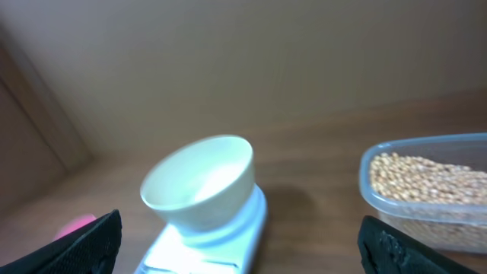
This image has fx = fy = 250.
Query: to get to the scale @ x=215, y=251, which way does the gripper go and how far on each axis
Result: 3.3 cm to the left, 19.0 cm down, 15.0 cm forward
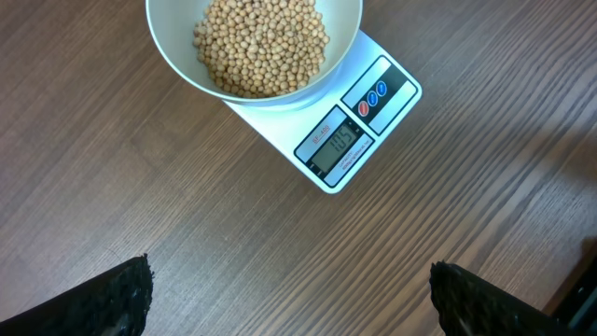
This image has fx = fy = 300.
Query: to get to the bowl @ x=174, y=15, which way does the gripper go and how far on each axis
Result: 10.6 cm to the left, 7.7 cm up, 21.6 cm forward
